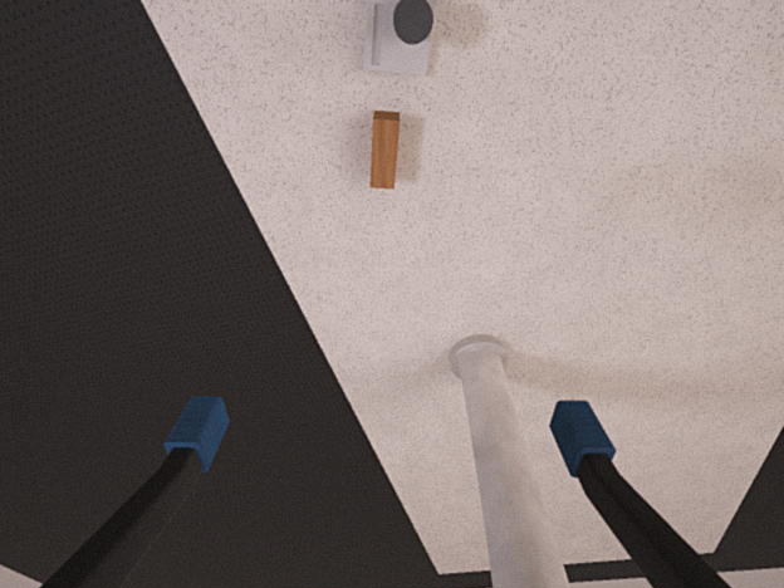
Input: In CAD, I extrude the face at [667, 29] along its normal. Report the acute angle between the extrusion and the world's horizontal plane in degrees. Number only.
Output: 90
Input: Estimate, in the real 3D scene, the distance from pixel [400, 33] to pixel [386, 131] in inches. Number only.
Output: 3.6
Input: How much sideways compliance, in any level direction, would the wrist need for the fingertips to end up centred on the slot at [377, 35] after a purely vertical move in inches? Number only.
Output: 3.1
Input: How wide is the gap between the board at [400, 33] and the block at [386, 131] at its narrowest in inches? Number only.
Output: 1.4
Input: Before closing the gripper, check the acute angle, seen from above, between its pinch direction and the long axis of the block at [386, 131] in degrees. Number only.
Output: 86
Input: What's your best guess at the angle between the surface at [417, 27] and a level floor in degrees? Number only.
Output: 0
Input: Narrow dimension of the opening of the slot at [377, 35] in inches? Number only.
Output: 0.3
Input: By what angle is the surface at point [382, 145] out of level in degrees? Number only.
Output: 0
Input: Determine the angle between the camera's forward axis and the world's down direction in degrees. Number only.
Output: 37
